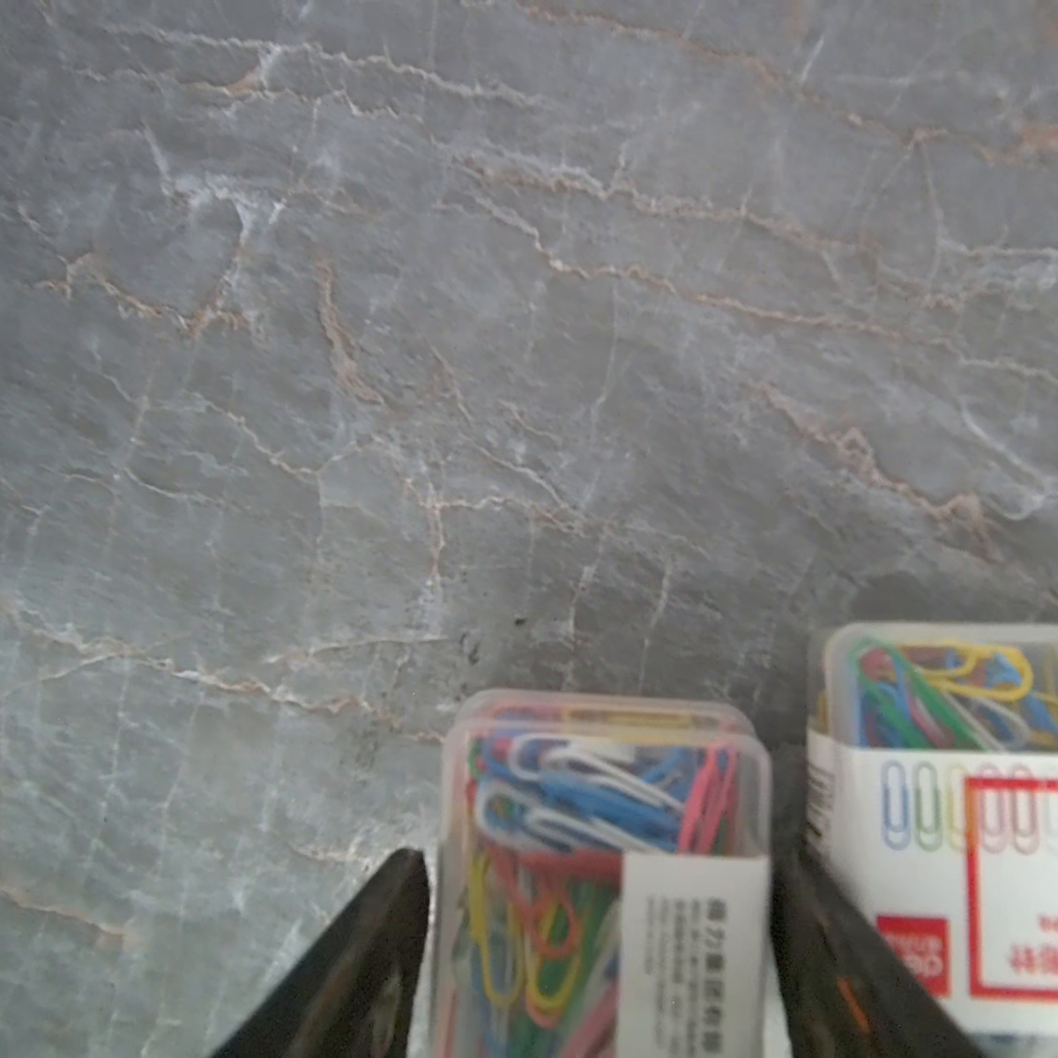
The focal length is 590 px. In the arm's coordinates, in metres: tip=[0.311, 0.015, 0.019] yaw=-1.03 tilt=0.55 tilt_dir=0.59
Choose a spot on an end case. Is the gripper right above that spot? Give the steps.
End case: at (586, 787)
Spot straight below the gripper: (603, 870)
Error right in the picture: about -0.002 m
Error up in the picture: about 0.016 m
Picture right, in the arm's axes = (cos(yaw), sin(yaw)) = (cos(-1.03), sin(-1.03)) = (0.515, -0.857)
Picture up, in the arm's axes = (-sin(yaw), cos(yaw)) = (0.857, 0.515)
Move = error right * picture right + error up * picture up = -0.002 * (0.515, -0.857) + 0.016 * (0.857, 0.515) = (0.013, 0.010) m
Target = tip + move = (0.311, 0.015) + (0.013, 0.010) = (0.324, 0.025) m
Distance to move = sqrt(0.013^2 + 0.010^2) = 0.016 m
Lined up (within 0.02 m)? 0.016 < 0.02, so yes
